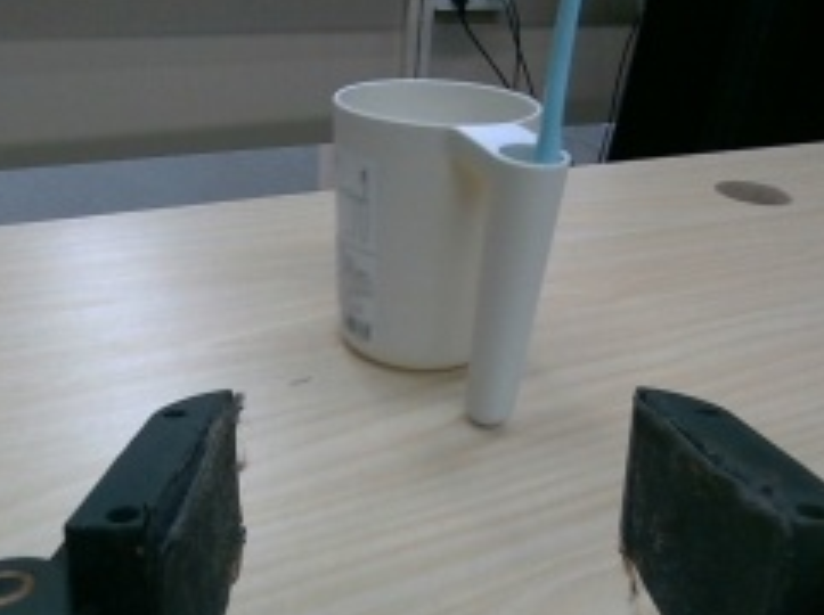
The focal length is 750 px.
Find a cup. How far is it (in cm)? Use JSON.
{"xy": [449, 199], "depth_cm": 25.1}
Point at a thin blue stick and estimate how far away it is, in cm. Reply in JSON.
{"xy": [548, 114], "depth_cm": 21.1}
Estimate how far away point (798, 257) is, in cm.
41.4
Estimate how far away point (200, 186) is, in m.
1.731
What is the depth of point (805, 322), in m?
0.349
